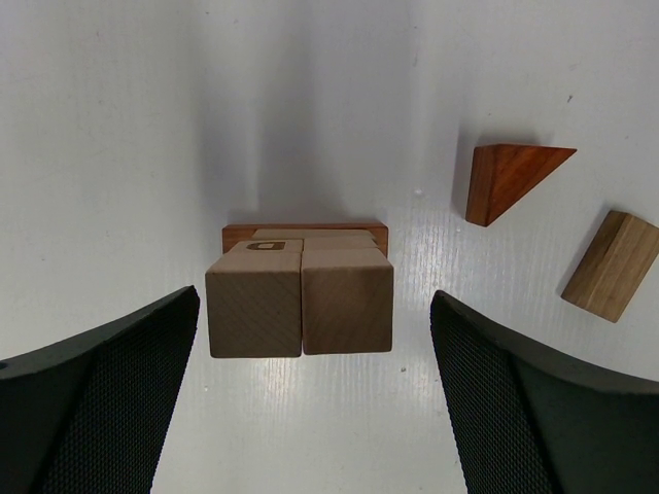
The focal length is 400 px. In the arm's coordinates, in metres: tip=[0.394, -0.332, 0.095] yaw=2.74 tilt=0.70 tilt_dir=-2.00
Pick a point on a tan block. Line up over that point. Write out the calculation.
Tan block: pixel (346, 283)
Where the gripper would land: (312, 297)
Gap right in the picture ≈ 0.011 m
Gap up in the picture ≈ 0.011 m
Picture right, in the arm's axes = (cos(yaw), sin(yaw)) = (cos(2.74), sin(2.74)) = (-0.920, 0.391)
Picture up, in the arm's axes = (-sin(yaw), cos(yaw)) = (-0.391, -0.920)
Move = gap right * picture right + gap up * picture up = 0.011 * (-0.920, 0.391) + 0.011 * (-0.391, -0.920) = (-0.014, -0.006) m
New position = tip + move = (0.394, -0.332) + (-0.014, -0.006) = (0.380, -0.338) m
Distance to move = sqrt((-0.014)^2 + (-0.006)^2) = 0.015 m
Already lined up (within 0.02 m)? 0.015 < 0.02, so yes
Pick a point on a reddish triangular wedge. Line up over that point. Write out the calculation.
Reddish triangular wedge: pixel (507, 170)
Where the gripper would land: (312, 297)
Gap right in the picture ≈ 0.096 m
Gap up in the picture ≈ 0.048 m
Picture right, in the arm's axes = (cos(yaw), sin(yaw)) = (cos(2.74), sin(2.74)) = (-0.920, 0.391)
Picture up, in the arm's axes = (-sin(yaw), cos(yaw)) = (-0.391, -0.920)
Move = gap right * picture right + gap up * picture up = 0.096 * (-0.920, 0.391) + 0.048 * (-0.391, -0.920) = (-0.107, -0.007) m
New position = tip + move = (0.394, -0.332) + (-0.107, -0.007) = (0.287, -0.339) m
Distance to move = sqrt((-0.107)^2 + (-0.007)^2) = 0.107 m
Already lined up (within 0.02 m)? 0.107 >= 0.02, so no
